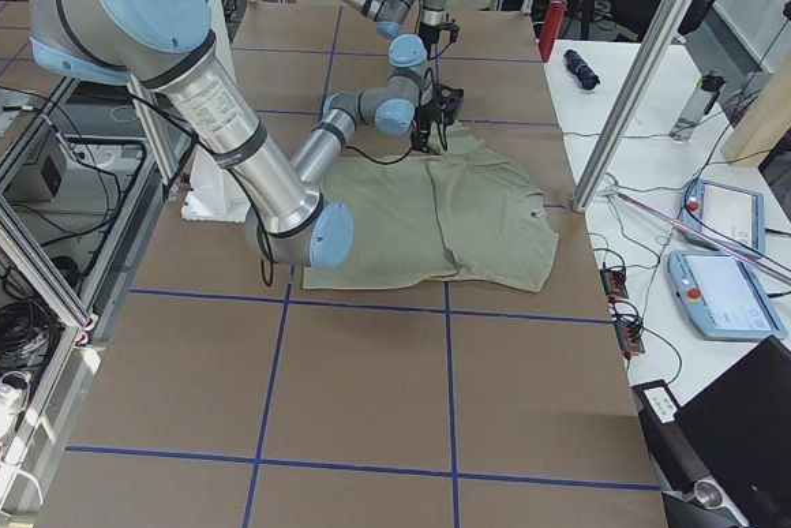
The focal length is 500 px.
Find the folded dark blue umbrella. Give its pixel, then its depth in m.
(583, 71), 1.998 m
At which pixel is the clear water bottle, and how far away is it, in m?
(696, 108), 1.833 m
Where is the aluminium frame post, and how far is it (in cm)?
(648, 56), 107.2 cm
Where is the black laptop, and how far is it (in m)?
(730, 441), 0.895 m
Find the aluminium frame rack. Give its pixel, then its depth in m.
(25, 264), 1.747 m
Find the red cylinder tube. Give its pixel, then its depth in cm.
(551, 25), 197.5 cm
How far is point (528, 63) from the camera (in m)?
1.918
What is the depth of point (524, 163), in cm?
157.2
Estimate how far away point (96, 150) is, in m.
2.786
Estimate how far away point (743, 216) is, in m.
1.569
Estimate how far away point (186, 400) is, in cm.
110.0
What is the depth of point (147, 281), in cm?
128.9
